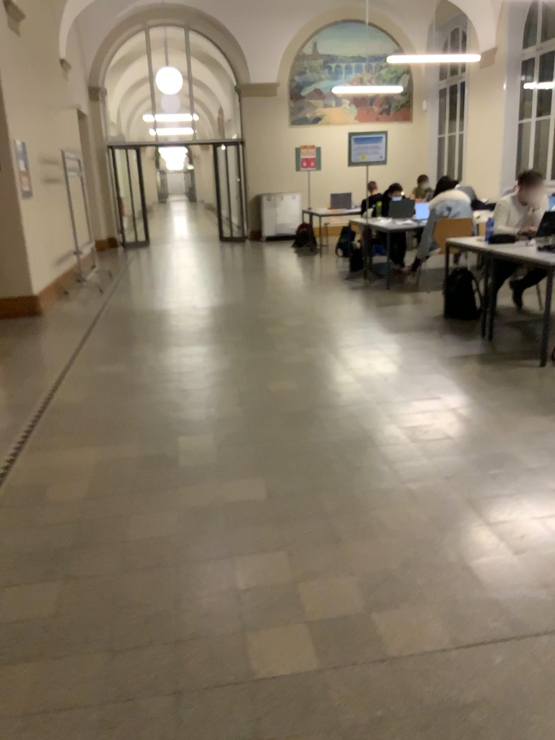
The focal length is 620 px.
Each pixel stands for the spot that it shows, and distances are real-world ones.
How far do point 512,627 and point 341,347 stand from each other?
3166mm

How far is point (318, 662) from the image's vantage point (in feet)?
5.82

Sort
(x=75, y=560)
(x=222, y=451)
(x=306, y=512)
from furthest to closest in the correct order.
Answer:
(x=222, y=451) → (x=306, y=512) → (x=75, y=560)

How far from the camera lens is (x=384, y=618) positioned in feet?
6.38

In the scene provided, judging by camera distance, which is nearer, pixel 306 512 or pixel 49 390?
pixel 306 512

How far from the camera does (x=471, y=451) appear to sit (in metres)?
3.11

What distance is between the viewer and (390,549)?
7.58 ft

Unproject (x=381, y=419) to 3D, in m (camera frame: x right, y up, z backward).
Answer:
(0.60, -0.33, -3.54)

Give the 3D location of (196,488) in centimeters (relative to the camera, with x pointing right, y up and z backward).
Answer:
(-36, -57, -280)

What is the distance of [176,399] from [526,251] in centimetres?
293

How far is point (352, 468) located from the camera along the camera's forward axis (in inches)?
116

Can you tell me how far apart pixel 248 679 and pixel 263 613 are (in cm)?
27

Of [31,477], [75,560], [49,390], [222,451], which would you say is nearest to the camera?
[75,560]

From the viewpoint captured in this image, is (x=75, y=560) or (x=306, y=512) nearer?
(x=75, y=560)

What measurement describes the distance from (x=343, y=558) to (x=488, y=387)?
2.14 meters

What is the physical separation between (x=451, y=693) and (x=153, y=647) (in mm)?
854

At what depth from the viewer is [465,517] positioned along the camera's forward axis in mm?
2506

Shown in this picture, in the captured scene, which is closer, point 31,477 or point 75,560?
point 75,560

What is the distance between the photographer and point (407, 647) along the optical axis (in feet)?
5.98

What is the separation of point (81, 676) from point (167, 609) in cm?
34

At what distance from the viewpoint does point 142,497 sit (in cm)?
272

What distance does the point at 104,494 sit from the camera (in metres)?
2.75

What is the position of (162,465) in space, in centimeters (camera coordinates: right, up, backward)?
(-56, -51, -302)
